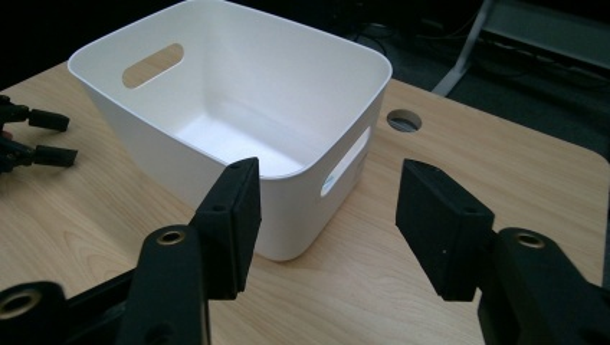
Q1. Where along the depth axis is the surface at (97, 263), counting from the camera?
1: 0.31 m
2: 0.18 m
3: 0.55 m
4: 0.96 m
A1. 1: 0.31 m

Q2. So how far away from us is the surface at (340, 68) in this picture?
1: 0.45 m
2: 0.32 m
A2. 2: 0.32 m

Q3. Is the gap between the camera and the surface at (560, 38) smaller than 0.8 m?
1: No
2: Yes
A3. 1: No

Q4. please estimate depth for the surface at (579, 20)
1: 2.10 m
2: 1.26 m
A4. 2: 1.26 m

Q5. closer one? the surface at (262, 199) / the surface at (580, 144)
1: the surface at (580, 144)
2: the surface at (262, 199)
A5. 2: the surface at (262, 199)

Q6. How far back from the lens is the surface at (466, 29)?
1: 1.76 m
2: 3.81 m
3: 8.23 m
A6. 1: 1.76 m

